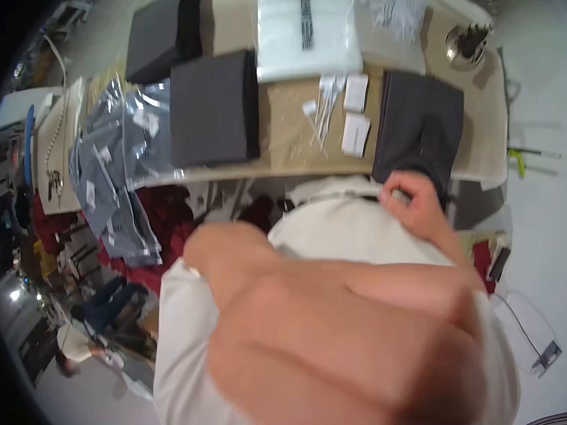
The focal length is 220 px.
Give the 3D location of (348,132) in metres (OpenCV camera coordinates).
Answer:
(0.179, -0.228, 0.571)

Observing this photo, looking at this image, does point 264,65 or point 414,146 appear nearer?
point 414,146

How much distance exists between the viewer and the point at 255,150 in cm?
60.3

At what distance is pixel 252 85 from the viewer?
21.35 inches

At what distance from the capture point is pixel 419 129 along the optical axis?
1.461 ft

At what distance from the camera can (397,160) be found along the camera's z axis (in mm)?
489

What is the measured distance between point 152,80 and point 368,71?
27.28 inches

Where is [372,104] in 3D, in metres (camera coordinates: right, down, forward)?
(0.243, -0.314, 0.534)

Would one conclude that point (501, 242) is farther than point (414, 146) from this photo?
Yes

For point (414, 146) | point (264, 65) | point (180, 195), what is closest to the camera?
point (414, 146)

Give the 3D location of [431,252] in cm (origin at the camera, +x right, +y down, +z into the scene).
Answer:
(19.6, 5.4, 24.2)

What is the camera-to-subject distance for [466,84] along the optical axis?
42.6 centimetres

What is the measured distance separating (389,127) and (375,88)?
148 millimetres

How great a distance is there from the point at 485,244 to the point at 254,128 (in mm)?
1055

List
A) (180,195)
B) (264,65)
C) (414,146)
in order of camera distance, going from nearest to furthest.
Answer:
(414,146), (264,65), (180,195)

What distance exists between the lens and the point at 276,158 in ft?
2.084

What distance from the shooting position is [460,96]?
1.259ft

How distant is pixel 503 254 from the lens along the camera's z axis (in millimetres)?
600

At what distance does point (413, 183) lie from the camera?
26.5 centimetres

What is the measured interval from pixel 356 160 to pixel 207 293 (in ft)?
1.866

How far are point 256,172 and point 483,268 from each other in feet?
3.431

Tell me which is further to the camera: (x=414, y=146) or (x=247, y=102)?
(x=247, y=102)

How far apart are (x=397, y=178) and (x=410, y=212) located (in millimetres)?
52
